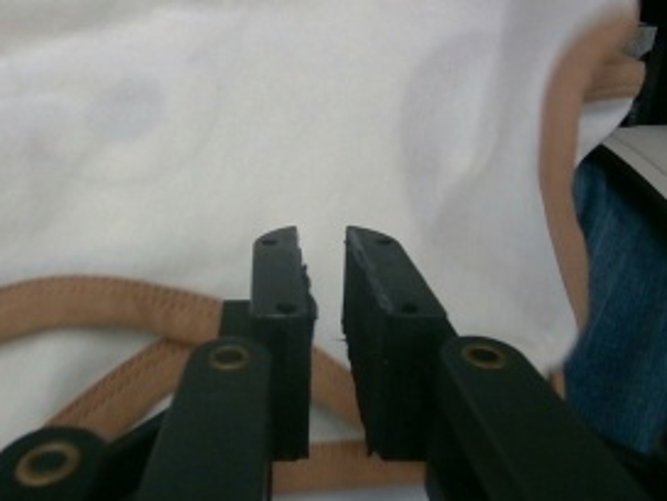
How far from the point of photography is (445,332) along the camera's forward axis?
0.080m

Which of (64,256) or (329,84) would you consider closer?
(64,256)

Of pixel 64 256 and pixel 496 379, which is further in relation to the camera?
pixel 64 256

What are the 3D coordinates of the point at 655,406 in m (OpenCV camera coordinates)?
(0.119, 0.058, 0.212)

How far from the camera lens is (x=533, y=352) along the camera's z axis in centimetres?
14.8

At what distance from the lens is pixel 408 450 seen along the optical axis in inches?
3.24

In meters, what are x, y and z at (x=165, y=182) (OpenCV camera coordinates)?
(-0.047, -0.019, 0.145)

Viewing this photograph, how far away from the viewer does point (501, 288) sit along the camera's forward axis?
0.514ft

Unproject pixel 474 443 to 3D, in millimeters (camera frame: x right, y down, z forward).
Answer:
(16, 22, 63)

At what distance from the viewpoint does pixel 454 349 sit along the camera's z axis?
7.5 cm

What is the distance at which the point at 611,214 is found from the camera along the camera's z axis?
0.267 m

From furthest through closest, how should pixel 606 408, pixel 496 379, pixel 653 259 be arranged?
1. pixel 653 259
2. pixel 606 408
3. pixel 496 379

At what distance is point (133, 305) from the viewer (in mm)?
123

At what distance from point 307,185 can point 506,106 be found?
82 millimetres

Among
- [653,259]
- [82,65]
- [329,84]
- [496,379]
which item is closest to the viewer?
[496,379]

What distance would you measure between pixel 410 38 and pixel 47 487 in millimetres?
186

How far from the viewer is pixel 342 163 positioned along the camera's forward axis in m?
0.165

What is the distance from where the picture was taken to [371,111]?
0.176m

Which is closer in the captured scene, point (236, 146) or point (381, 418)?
point (381, 418)

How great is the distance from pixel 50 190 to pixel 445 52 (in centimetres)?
14.4

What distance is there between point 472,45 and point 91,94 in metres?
0.138

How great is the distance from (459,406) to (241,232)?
0.304 feet
